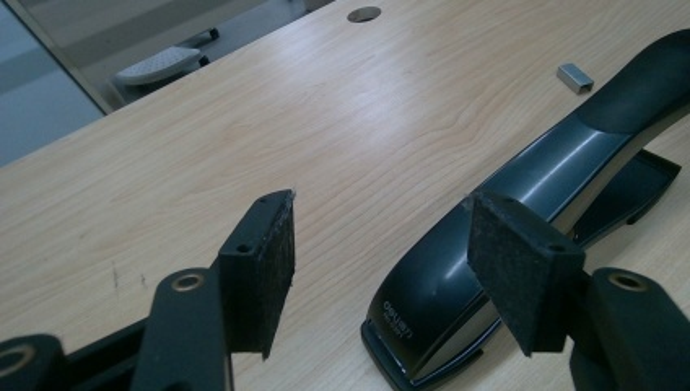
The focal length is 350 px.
For the spot at pixel (147, 241) versus the stapler at (544, 170), closer to the camera is the stapler at (544, 170).
For the spot at pixel (523, 287) versus the spot at pixel (594, 131), closer to the camera is the spot at pixel (523, 287).
For the spot at pixel (241, 137) versus the spot at pixel (238, 31), closer to the camera is the spot at pixel (241, 137).
Along the camera's viewing axis, the spot at pixel (336, 155) is 32.4 centimetres out.
The camera sees the spot at pixel (127, 183) at a depth of 36.0 centimetres.
The direct distance between the spot at pixel (241, 137) and the spot at pixel (594, 131) works out to 30.9 centimetres.
